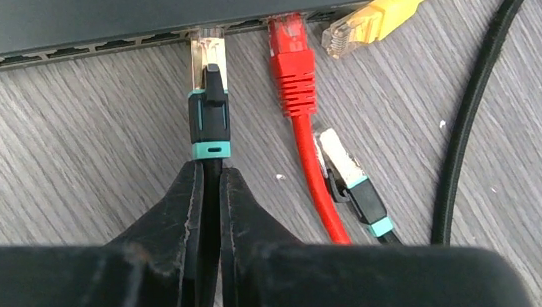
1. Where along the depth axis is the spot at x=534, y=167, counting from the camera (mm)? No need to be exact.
About 201mm from the camera.
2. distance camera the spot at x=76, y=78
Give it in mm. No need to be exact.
The camera is 137mm from the spot at x=76, y=78.
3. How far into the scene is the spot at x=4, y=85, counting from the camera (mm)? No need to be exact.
Around 130mm.
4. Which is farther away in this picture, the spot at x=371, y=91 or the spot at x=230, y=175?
The spot at x=371, y=91 is deeper.
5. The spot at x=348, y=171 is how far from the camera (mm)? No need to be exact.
I'd estimate 163mm.
